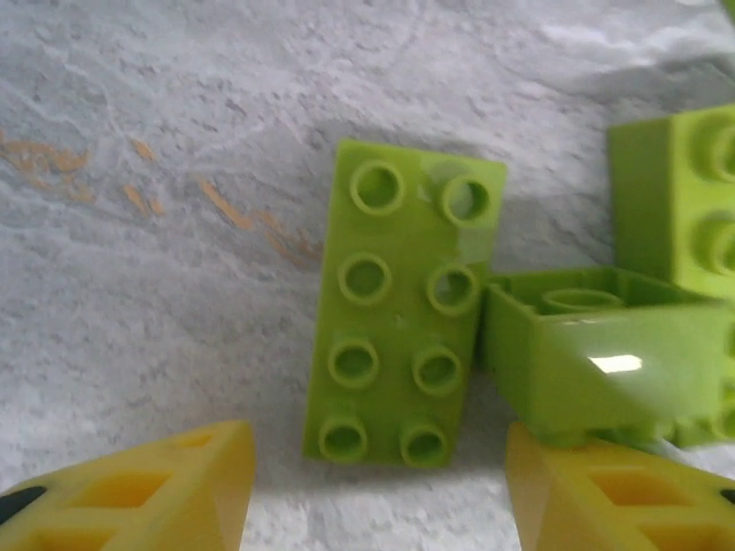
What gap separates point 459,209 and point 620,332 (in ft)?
0.11

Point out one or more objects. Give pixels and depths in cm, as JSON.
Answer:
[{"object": "lime two-by-four brick", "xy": [402, 328], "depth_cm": 8.4}, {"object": "tipped green brick", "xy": [586, 356], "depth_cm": 6.8}]

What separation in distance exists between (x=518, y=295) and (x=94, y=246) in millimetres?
84

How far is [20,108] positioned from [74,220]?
22mm

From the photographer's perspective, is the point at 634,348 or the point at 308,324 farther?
the point at 308,324

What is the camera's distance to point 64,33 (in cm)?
8.0

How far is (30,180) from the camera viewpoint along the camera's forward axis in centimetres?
8.5

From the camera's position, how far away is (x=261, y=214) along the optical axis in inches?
3.53

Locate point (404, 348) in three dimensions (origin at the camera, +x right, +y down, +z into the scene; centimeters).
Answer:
(0.6, 1.4, 8.5)

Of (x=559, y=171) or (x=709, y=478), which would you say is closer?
(x=709, y=478)

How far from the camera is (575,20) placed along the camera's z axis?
87mm

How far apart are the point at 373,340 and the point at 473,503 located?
5.4 centimetres

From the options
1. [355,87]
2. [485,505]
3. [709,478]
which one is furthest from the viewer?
[485,505]

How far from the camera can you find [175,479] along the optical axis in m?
0.07

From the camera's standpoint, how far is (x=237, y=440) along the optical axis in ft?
0.27

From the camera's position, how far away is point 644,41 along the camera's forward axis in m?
0.09

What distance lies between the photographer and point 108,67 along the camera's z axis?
3.23 inches

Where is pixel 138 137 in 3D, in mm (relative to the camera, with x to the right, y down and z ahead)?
(-45, -26, 85)
